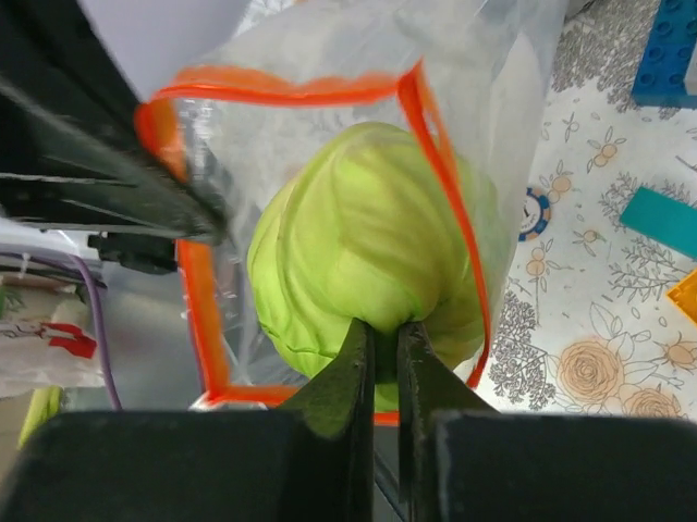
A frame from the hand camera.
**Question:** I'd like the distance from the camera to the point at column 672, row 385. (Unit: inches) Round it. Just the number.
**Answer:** 10

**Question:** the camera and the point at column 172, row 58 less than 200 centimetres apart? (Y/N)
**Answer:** Y

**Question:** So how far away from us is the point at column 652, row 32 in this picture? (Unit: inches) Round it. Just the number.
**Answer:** 11

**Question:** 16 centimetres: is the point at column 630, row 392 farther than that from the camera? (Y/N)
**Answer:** Y

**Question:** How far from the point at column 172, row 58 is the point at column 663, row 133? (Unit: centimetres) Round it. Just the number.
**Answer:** 67

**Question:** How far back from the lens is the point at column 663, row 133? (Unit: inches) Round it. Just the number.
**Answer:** 11

